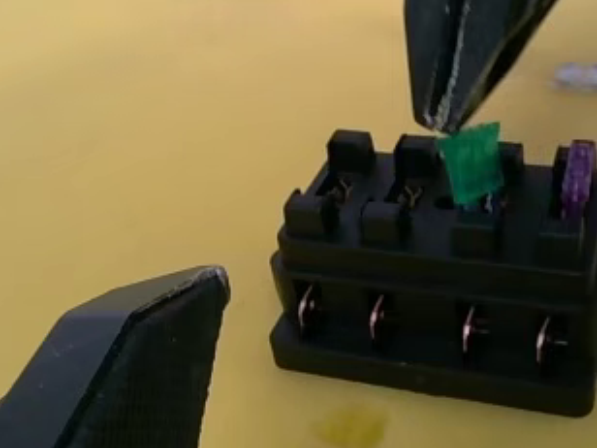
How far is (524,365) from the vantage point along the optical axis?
0.137 m

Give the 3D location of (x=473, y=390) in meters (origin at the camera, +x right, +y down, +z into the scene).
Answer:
(0.033, 0.031, 0.140)

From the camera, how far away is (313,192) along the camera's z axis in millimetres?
154

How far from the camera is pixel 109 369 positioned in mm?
72

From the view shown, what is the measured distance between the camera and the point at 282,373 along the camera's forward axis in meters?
0.157

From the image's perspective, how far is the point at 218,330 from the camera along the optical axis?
0.105 metres

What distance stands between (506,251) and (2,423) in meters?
0.091

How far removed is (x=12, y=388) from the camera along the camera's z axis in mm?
72

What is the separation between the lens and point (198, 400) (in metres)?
0.097

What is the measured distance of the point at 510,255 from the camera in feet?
0.434

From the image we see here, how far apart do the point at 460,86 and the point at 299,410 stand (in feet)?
0.224

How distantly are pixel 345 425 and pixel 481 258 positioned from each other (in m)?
0.040

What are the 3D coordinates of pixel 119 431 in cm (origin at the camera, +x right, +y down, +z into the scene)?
(-1.6, 1.9, 7.2)

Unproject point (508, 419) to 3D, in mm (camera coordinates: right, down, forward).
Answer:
(39, 36, 135)

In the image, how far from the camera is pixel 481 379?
0.138m
